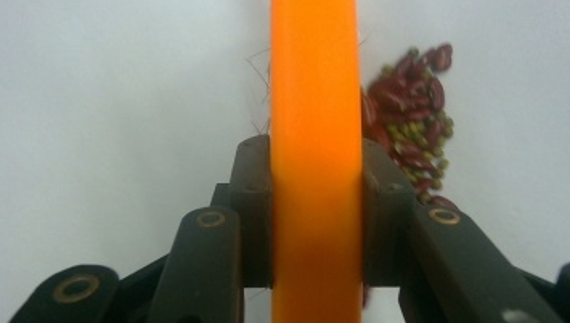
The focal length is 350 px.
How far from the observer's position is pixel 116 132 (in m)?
0.177

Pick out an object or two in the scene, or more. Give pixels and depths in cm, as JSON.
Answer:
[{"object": "orange handle", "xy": [315, 97], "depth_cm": 8.4}]

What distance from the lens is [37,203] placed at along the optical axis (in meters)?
0.176

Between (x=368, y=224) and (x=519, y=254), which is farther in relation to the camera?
(x=519, y=254)

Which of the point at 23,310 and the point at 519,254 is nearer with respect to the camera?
the point at 23,310

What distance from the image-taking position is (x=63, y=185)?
0.577 feet

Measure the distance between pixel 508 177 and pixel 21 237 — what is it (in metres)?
0.235

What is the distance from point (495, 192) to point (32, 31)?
9.89 inches

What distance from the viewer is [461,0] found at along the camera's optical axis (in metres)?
0.168

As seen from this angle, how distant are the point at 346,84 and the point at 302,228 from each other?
0.036 metres

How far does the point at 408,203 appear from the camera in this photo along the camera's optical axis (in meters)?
0.076

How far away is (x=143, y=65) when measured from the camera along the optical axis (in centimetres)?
18.2

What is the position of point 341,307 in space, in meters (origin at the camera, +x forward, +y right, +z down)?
(0.082, 0.013, 0.035)

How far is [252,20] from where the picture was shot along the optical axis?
0.178 metres

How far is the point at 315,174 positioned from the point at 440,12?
0.431 feet

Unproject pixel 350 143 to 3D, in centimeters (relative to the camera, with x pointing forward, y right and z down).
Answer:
(8.4, 1.6, -0.4)

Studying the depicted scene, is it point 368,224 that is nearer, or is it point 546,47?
point 368,224

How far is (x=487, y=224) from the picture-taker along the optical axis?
151 millimetres
